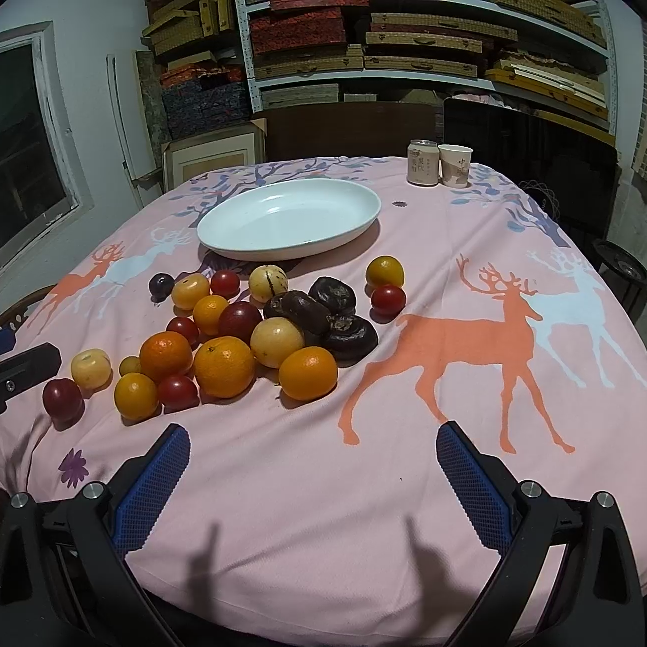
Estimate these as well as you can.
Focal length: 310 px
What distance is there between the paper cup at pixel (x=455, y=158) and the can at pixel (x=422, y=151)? roughly 3 inches
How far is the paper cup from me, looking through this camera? roughly 19 inches
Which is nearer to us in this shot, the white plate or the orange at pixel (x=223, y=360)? the orange
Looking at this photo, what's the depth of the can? roughly 19 inches
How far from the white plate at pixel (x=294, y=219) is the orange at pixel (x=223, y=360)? roughly 12 inches
